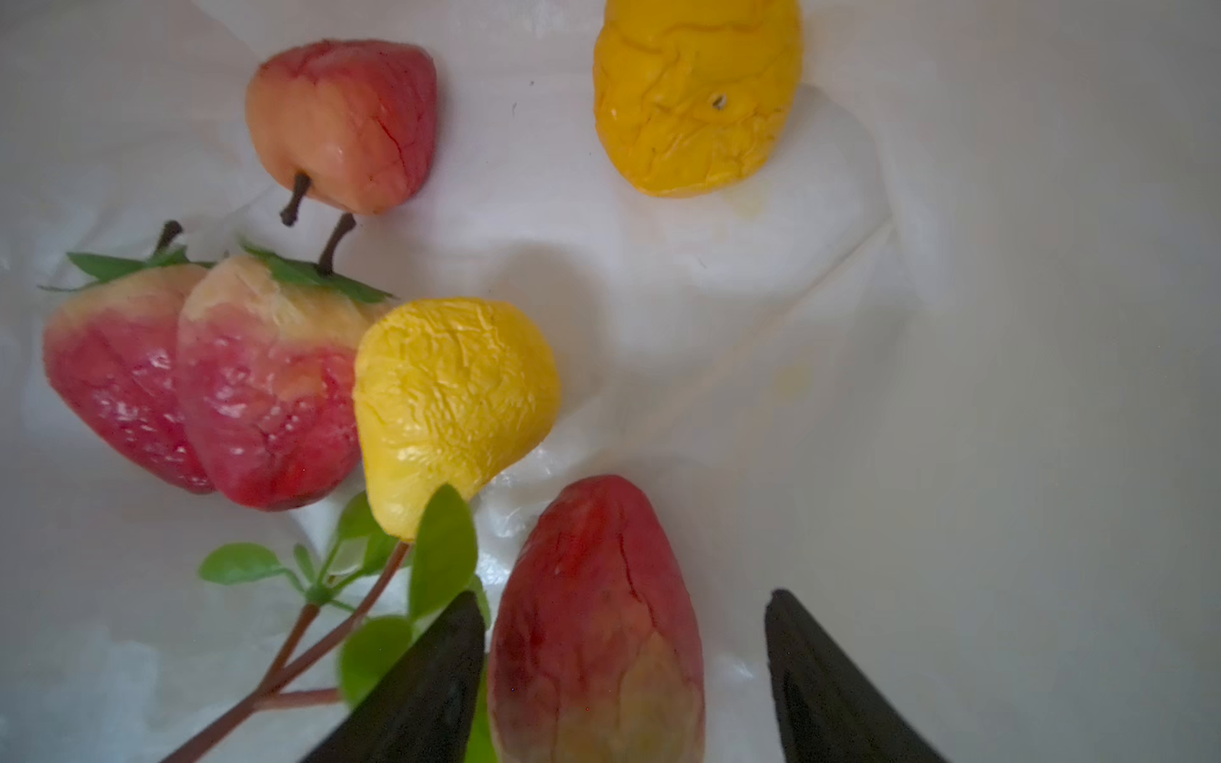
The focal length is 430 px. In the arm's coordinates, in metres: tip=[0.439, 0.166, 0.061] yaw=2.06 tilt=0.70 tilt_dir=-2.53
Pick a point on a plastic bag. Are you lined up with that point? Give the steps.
Plastic bag: at (735, 319)
Spot straight below the gripper: (618, 615)
Gap right in the picture ≈ 0.037 m
Gap up in the picture ≈ 0.079 m
Picture right, in the arm's axes = (cos(yaw), sin(yaw)) = (cos(2.06), sin(2.06)) = (-0.470, 0.883)
Picture up, in the arm's axes = (-sin(yaw), cos(yaw)) = (-0.883, -0.470)
Move = gap right * picture right + gap up * picture up = 0.037 * (-0.470, 0.883) + 0.079 * (-0.883, -0.470) = (-0.087, -0.004) m
Goal = tip + move = (0.439, 0.166) + (-0.087, -0.004) = (0.352, 0.162) m
Length of the move = sqrt((-0.087)^2 + (-0.004)^2) = 0.087 m
Lined up (within 0.02 m)? 0.087 >= 0.02, so no
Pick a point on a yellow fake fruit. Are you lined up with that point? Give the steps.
Yellow fake fruit: at (697, 65)
Spot straight below the gripper: (618, 615)
Gap right in the picture ≈ 0.023 m
Gap up in the picture ≈ 0.128 m
Picture right, in the arm's axes = (cos(yaw), sin(yaw)) = (cos(2.06), sin(2.06)) = (-0.470, 0.883)
Picture up, in the arm's axes = (-sin(yaw), cos(yaw)) = (-0.883, -0.470)
Move = gap right * picture right + gap up * picture up = 0.023 * (-0.470, 0.883) + 0.128 * (-0.883, -0.470) = (-0.124, -0.040) m
Goal = tip + move = (0.439, 0.166) + (-0.124, -0.040) = (0.315, 0.126) m
Length of the move = sqrt((-0.124)^2 + (-0.040)^2) = 0.130 m
Lined up (within 0.02 m)? 0.130 >= 0.02, so no
